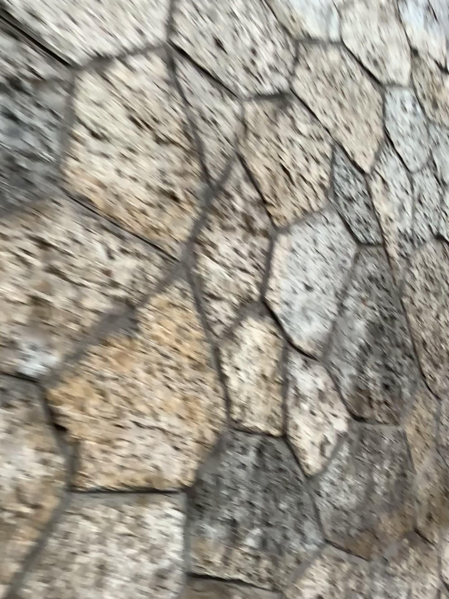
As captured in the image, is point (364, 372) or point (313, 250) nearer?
point (313, 250)

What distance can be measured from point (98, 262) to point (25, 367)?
260 mm

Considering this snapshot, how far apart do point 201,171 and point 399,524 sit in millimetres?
1368

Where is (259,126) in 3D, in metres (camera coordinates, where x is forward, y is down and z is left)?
(1.40, -0.47, -0.10)

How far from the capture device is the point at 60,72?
3.38 feet

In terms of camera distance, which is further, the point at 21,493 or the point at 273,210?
the point at 273,210

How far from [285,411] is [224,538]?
0.36 m

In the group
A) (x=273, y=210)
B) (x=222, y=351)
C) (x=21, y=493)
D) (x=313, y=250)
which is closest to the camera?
(x=21, y=493)

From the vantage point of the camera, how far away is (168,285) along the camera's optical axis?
117 centimetres

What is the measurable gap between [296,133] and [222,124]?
29 centimetres

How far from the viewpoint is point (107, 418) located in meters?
1.05

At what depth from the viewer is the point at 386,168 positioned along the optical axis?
1812 millimetres

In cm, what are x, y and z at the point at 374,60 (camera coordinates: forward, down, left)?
(181, -84, -54)

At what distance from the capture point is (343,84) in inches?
65.8

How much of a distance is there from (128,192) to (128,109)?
0.19 m

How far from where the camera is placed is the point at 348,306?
162 cm

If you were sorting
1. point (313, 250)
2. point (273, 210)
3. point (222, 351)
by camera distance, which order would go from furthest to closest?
point (313, 250) > point (273, 210) > point (222, 351)

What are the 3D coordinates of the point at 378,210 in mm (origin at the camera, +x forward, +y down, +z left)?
(1755, -289, -545)

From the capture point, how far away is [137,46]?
3.77 ft

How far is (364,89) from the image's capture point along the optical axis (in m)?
1.75

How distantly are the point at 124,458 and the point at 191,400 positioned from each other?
212 millimetres

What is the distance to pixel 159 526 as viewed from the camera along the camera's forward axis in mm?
1116

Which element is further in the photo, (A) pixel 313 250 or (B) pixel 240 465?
(A) pixel 313 250
